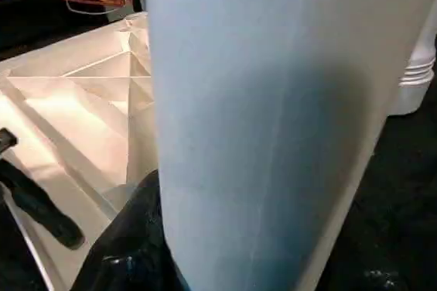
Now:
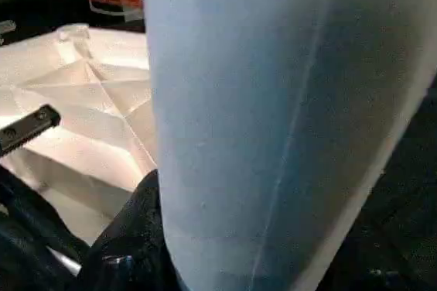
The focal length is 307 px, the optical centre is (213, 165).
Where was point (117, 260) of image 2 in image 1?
on the gripper
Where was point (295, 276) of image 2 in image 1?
on the gripper
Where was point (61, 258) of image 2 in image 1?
out of view
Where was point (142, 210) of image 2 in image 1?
on the gripper
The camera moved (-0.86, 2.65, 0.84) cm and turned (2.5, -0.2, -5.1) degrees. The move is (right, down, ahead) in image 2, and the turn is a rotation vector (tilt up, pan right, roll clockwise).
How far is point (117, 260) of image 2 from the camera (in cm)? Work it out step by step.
Same point in image 1: it moves with the camera, so can't triangulate
Depth ≈ 6.1 cm
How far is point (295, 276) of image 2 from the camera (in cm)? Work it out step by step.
Same point in image 1: it moves with the camera, so can't triangulate
Depth ≈ 6.4 cm
